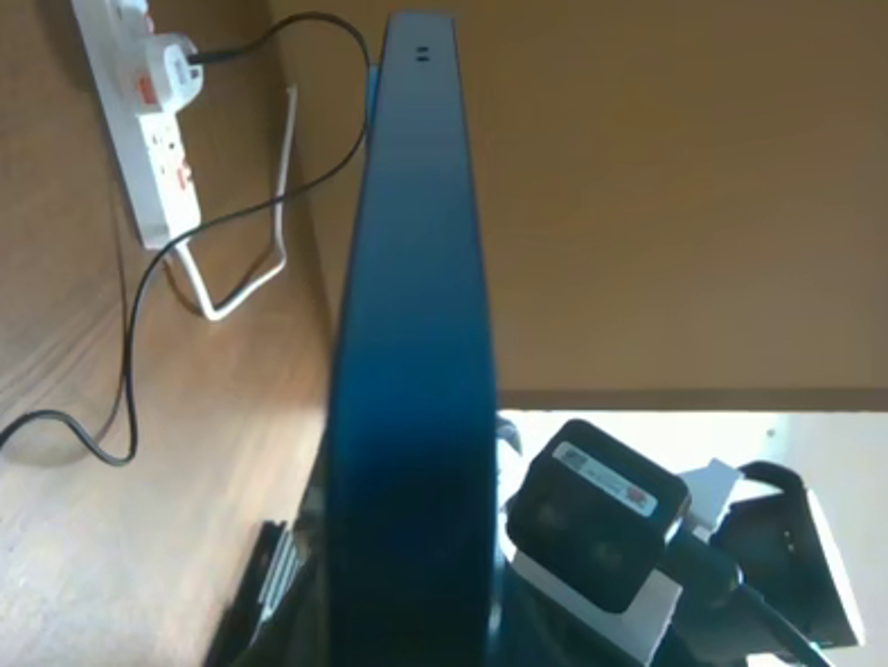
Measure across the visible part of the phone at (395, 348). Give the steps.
Real size ≈ 1.6 cm
Endpoints: (336, 348), (492, 348)
Apparent size = 492 - 336 = 156 px
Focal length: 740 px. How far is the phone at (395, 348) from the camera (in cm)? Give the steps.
Distance = focal length * real size / apparent size = 740 * 1.6 / 156 = 7.6 cm
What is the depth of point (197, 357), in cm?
61.4
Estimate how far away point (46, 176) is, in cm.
43.7
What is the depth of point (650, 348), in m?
0.963
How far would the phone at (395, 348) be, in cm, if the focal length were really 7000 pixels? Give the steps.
Distance = focal length * real size / apparent size = 7000 * 1.6 / 156 = 71.8 cm
